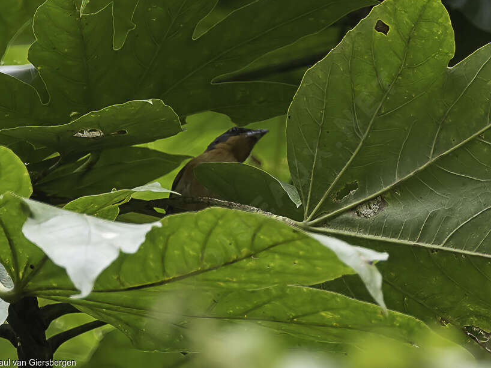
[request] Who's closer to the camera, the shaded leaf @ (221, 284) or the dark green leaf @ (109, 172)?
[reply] The shaded leaf.
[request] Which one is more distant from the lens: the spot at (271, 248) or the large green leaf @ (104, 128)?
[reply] The large green leaf @ (104, 128).
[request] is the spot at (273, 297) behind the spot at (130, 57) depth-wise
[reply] No.
